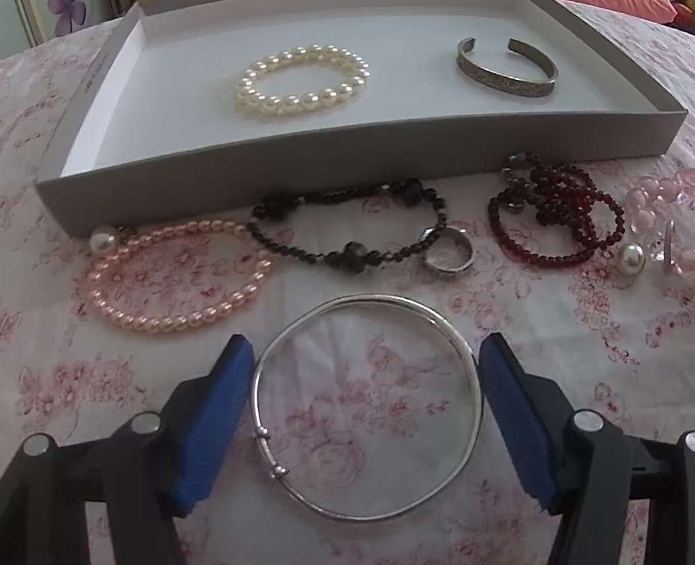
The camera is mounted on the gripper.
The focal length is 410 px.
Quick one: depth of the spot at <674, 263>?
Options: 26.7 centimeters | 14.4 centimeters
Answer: 14.4 centimeters
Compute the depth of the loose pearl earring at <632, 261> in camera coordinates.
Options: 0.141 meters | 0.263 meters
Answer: 0.141 meters
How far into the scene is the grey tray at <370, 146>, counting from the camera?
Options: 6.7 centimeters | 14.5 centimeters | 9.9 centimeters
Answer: 14.5 centimeters
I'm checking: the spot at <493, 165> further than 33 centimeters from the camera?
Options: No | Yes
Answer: No
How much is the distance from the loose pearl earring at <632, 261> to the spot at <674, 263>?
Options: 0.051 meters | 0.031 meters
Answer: 0.031 meters
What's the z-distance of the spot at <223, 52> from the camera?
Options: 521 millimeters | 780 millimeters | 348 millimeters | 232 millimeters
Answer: 232 millimeters
